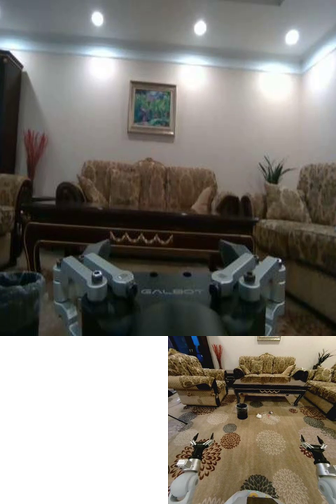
1. Distance, the table at pixel (x=137, y=234) to the trash bin at pixel (x=12, y=300) in feet?
Roughly 2.7 ft.
2. How far into the scene is the trash bin at pixel (x=12, y=300), counting from the camera in feet?
Roughly 3.0 ft from the viewpoint.
3. Give an estimate of the distance between the spot at (x=218, y=27) and the spot at (x=227, y=28). (Unit: feet)
Close to 0.5 ft.
